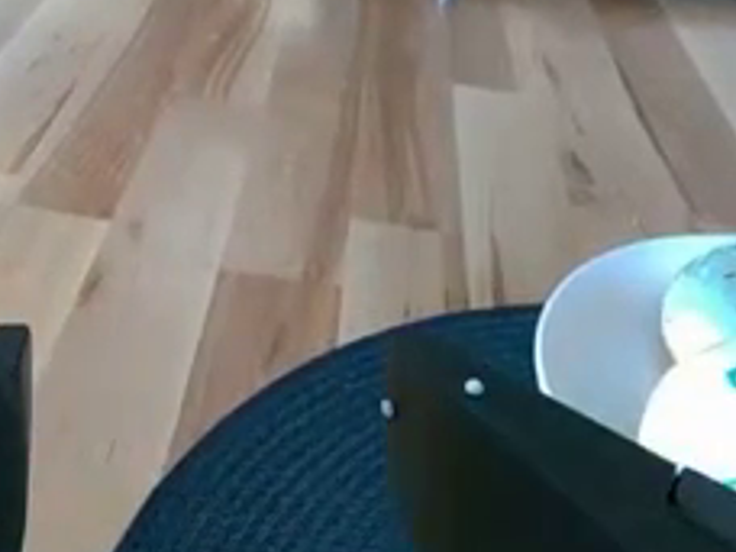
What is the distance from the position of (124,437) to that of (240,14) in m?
0.34

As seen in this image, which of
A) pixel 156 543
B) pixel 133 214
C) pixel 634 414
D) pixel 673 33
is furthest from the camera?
pixel 673 33

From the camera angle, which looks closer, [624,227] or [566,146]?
[624,227]

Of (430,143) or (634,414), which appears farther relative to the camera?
(430,143)

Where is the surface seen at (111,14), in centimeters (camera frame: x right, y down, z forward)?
(-14.1, -14.5, 55.8)

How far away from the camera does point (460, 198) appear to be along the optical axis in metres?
0.45

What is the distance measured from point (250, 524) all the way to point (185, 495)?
0.063 ft

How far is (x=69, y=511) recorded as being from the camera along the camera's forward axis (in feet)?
0.90

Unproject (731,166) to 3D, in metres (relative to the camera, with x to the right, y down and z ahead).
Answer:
(0.159, -0.051, 0.514)

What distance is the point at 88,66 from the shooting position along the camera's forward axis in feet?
1.64

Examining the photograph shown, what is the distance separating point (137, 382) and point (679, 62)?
40.6 cm

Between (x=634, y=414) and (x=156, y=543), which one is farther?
(x=634, y=414)

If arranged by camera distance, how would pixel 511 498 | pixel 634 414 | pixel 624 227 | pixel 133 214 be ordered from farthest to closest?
pixel 624 227
pixel 133 214
pixel 634 414
pixel 511 498

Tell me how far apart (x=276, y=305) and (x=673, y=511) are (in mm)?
295

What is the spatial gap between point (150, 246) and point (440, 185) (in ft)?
0.44

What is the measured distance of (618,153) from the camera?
50.6 centimetres

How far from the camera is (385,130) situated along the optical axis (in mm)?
489

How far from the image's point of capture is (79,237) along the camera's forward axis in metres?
0.38

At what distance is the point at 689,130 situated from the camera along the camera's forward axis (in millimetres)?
538

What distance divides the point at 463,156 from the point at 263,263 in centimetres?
13.2

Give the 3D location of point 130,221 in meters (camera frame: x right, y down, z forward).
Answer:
(-0.091, -0.021, 0.392)

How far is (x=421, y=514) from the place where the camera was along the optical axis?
103 millimetres

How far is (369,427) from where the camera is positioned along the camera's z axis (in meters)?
0.32
